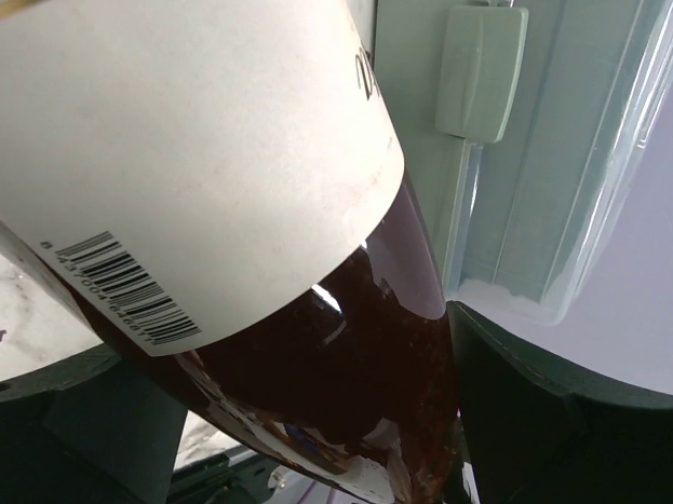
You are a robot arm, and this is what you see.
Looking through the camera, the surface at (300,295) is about 74 millimeters away.
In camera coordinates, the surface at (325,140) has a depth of 68 millimeters.
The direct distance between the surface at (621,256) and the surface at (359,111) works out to 546 millimeters.
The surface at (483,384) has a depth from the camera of 104 millimeters.
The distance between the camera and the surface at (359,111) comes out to 74 millimeters.
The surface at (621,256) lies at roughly 501 millimeters from the camera.
